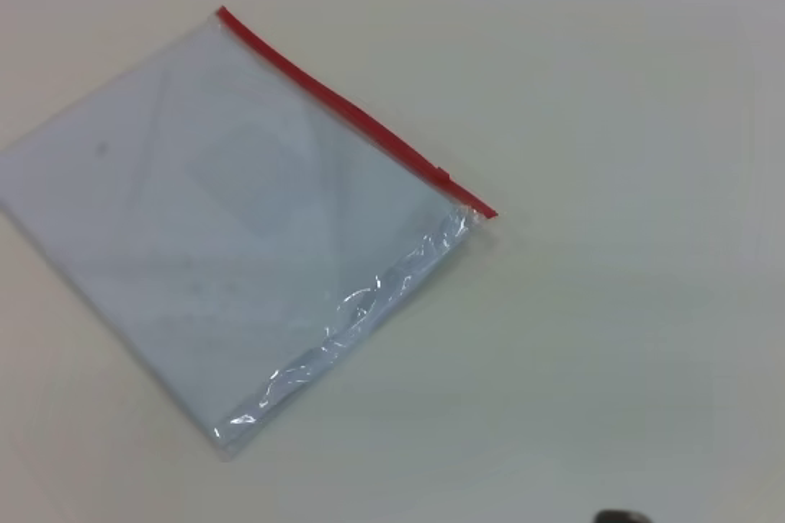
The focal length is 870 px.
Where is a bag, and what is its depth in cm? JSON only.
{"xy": [238, 219], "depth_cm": 61.2}
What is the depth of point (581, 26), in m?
0.684
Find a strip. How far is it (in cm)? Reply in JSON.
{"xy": [437, 176], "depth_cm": 61.8}
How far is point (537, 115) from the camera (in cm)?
64.2
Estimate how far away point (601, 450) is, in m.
0.515
